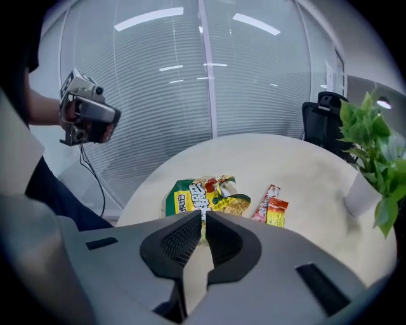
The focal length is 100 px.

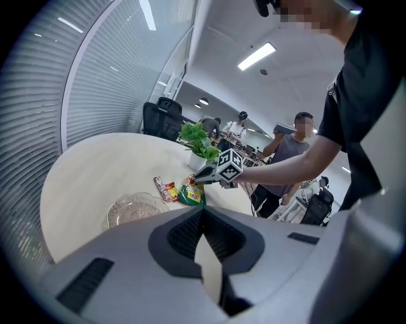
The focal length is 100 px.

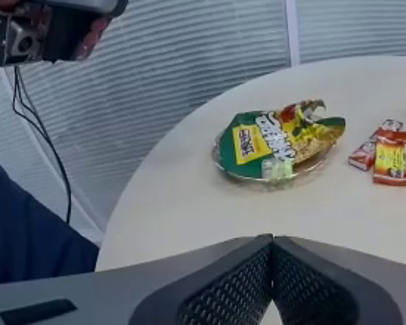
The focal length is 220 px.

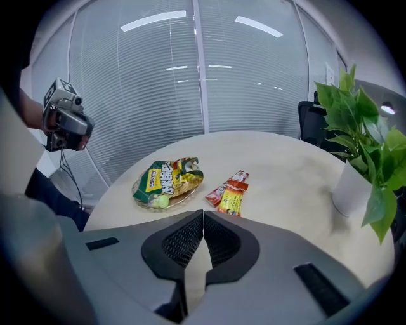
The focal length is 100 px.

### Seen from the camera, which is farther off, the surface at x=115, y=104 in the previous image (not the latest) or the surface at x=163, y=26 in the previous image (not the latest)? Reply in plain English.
That's the surface at x=115, y=104 in the previous image (not the latest).

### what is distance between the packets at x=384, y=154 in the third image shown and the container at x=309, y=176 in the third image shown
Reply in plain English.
9.5 cm

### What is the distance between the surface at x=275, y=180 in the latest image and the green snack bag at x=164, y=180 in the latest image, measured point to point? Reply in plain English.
Close to 26.1 cm.

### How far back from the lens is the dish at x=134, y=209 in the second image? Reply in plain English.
20.2 cm or so.

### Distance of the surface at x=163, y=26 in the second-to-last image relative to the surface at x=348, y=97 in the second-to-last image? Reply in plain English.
Roughly 59.1 cm in a straight line.

